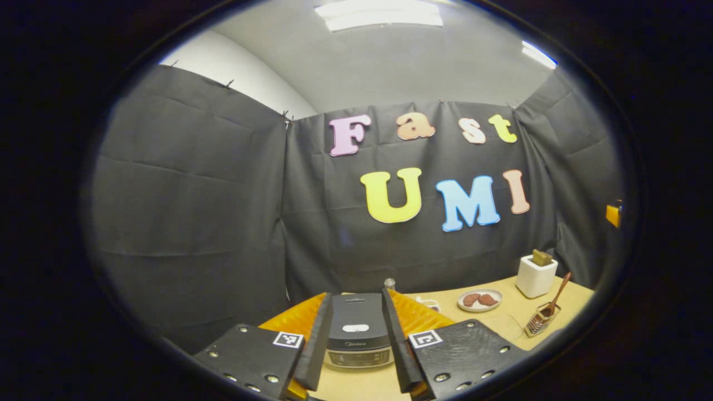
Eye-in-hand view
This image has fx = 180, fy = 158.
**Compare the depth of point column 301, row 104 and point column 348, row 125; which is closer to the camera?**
Point column 348, row 125

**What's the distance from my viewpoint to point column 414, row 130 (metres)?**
1.079 m

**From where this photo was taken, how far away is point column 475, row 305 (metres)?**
0.506 m

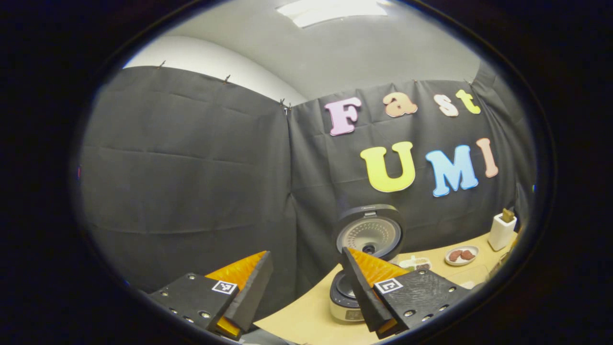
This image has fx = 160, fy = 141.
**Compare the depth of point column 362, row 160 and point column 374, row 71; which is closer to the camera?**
Point column 362, row 160

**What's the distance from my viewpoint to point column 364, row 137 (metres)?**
0.999 m

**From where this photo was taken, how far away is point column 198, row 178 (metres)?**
0.640 m

